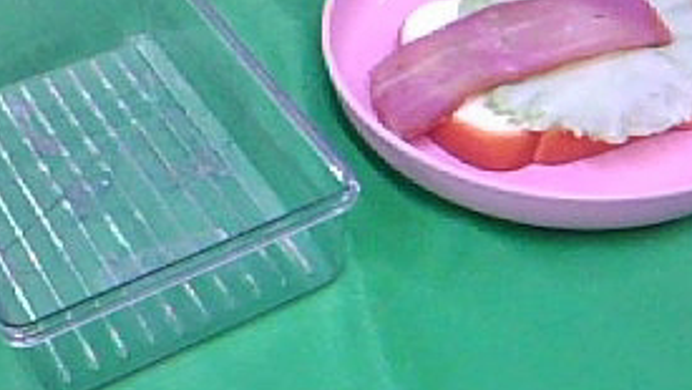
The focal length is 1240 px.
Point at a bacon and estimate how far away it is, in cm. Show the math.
Pixel: (514, 39)
Edge pixels: (373, 101), (644, 0)
Size in the image = √((644 − 373)² + (101 − 0)²) = 289 px
Physical size ≈ 12.1 cm
Distance = focal length × physical size ÷ size in the image = 1240 × 12.1 ÷ 289 = 51.9 cm
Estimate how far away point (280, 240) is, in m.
0.432
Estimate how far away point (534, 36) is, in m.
0.508
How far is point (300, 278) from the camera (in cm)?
45.7
